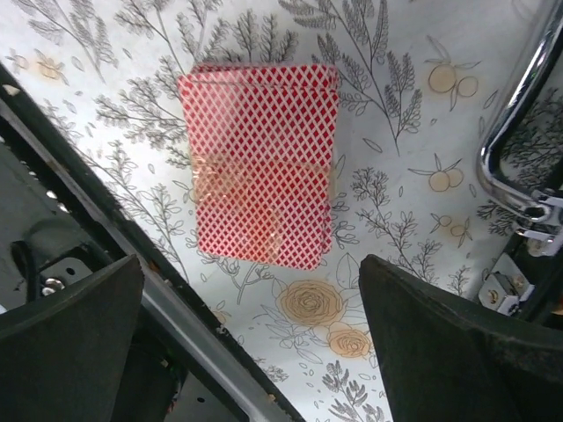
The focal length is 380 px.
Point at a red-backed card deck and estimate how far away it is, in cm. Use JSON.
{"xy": [259, 109], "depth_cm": 15.5}
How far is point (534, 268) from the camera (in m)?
0.15
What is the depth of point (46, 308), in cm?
9.2
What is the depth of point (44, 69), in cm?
18.7
